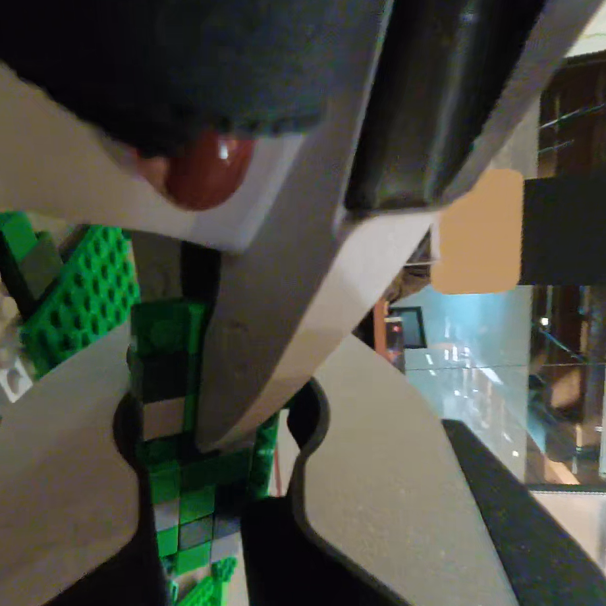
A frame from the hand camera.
1. Say how far point x=552, y=381 is from point x=195, y=238.
[A] 896.6 cm
[B] 205.5 cm
[C] 429.2 cm
C
2. Which is closer to where the photo was taken from, point x=585, y=602 or point x=451, y=402?
[A] point x=585, y=602
[B] point x=451, y=402
A
3. Am I right that point x=195, y=238 is closer to the camera than point x=298, y=417, or not?
[A] No
[B] Yes
B
4. Which of point x=132, y=487 and point x=552, y=381 is at the greater distance from the camera?
[A] point x=132, y=487
[B] point x=552, y=381
B
5. For the log: distance between point x=451, y=402 and point x=132, y=487?
[A] 417.1 cm
[B] 4157.4 cm
[C] 897.6 cm
[D] 1931.8 cm
A
6. What distance separates point x=492, y=206 from the camera?
[A] 161.5 cm
[B] 255.7 cm
A
7. Distance, point x=492, y=206 to point x=585, y=602?
[A] 280.5 cm
[B] 479.0 cm
[C] 164.3 cm
C
